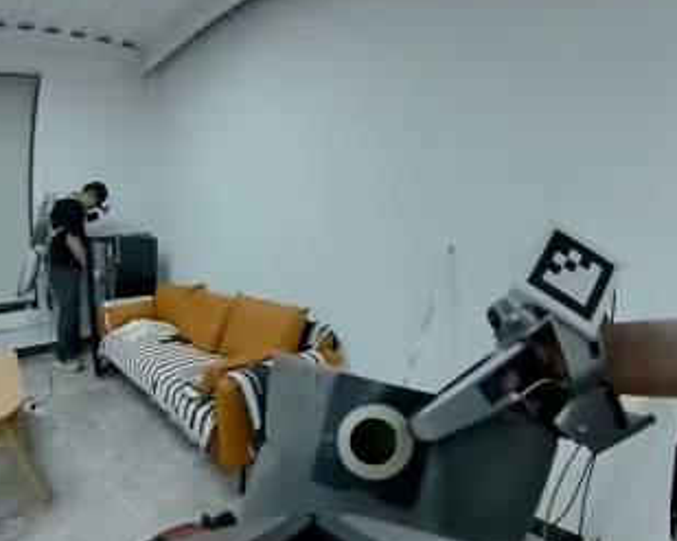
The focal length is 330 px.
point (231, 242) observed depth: 7 ft
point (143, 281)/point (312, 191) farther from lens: point (143, 281)
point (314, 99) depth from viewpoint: 6 ft
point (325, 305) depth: 6 ft
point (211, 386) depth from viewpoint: 4 ft
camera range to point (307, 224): 6 ft
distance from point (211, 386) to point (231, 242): 4 ft
